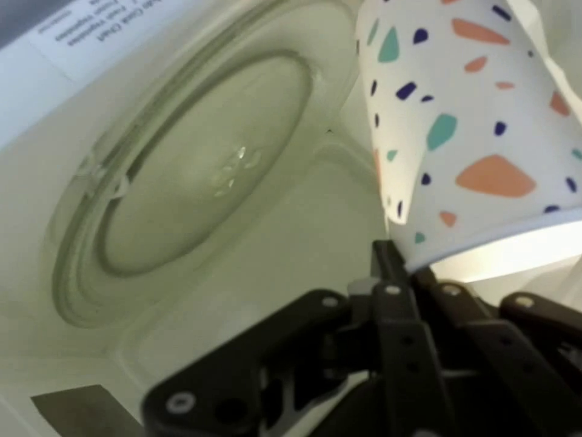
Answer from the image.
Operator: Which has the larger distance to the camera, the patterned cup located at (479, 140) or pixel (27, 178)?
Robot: pixel (27, 178)
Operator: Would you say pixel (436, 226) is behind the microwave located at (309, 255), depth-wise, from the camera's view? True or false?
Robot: false
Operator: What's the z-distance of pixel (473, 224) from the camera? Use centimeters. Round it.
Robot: 13
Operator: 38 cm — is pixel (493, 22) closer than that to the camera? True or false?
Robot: true
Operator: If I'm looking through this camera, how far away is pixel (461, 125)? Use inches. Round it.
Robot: 6
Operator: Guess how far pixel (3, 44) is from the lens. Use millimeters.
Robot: 173
